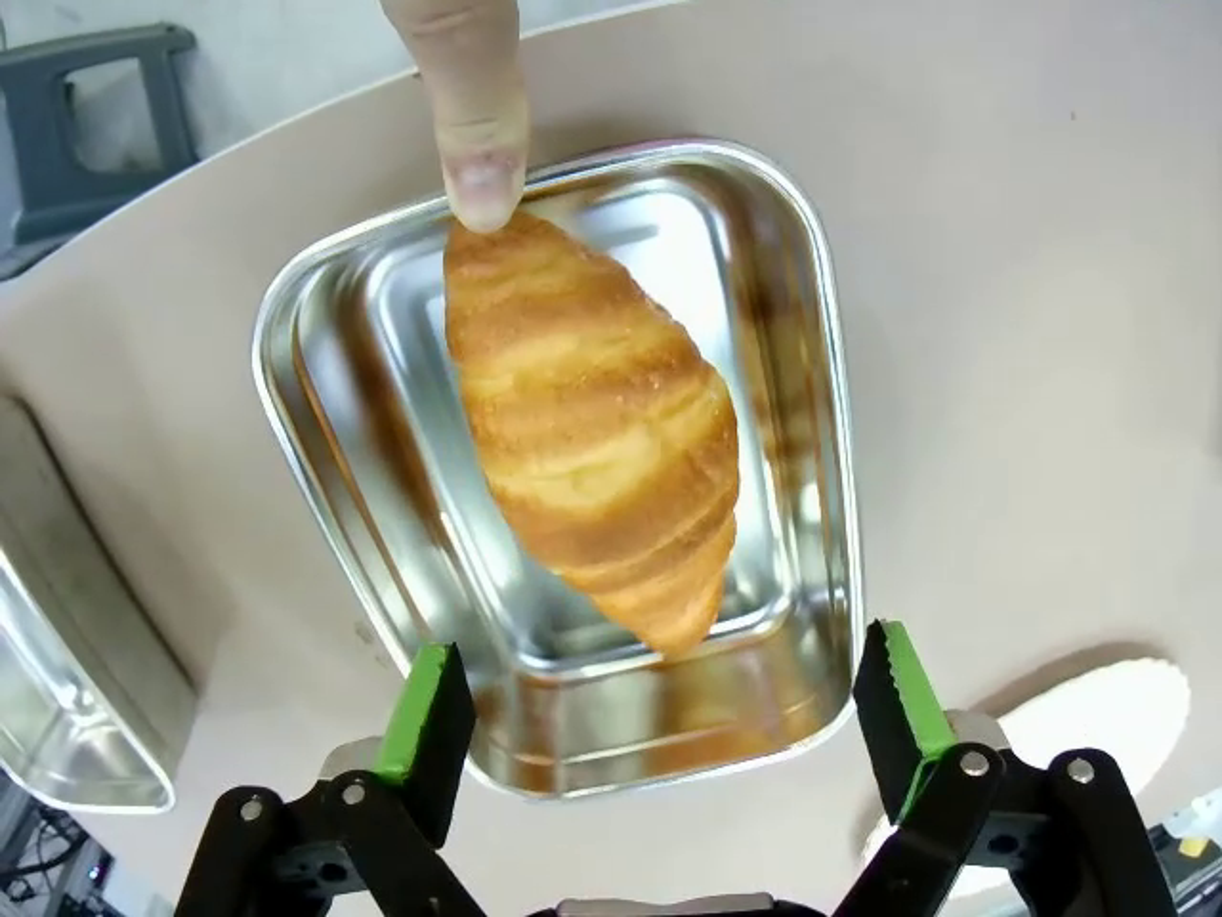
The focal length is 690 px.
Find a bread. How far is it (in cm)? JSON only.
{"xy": [604, 430], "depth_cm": 16.0}
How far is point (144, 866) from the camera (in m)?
0.347
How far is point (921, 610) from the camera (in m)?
0.252
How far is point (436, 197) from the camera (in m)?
0.126
